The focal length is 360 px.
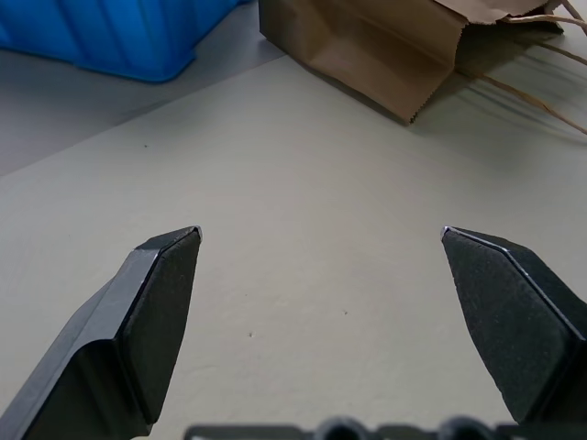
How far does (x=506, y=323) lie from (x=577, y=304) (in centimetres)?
1.4

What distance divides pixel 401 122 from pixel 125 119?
17.3cm

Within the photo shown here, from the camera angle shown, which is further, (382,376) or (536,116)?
(536,116)

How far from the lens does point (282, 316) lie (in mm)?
145

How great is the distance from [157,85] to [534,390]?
0.26 m

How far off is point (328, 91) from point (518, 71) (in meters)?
0.15

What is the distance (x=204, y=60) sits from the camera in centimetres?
27.0

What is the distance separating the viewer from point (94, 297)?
6.8 cm

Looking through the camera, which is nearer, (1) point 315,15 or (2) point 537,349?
(2) point 537,349

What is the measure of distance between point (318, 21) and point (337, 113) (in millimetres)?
78

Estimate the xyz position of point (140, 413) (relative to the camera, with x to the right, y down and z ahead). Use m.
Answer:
(-0.029, 0.037, 0.067)

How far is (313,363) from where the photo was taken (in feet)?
0.44

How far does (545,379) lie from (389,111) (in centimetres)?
20.0

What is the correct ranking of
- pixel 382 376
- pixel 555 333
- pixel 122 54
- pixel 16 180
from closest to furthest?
pixel 555 333, pixel 382 376, pixel 16 180, pixel 122 54

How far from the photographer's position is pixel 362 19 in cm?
24.2

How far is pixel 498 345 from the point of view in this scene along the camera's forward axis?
7.8 cm

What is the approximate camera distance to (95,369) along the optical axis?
0.202ft

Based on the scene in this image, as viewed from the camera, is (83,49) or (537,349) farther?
(83,49)

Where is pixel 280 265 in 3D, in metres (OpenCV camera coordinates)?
(-0.006, 0.020, 0.159)

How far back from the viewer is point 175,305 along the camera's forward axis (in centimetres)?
8.2

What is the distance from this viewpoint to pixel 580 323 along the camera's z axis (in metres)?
0.06

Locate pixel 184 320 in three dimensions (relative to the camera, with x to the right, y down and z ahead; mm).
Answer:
(-27, 25, 90)

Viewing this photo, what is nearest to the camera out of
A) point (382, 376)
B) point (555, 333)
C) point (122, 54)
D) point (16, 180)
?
point (555, 333)
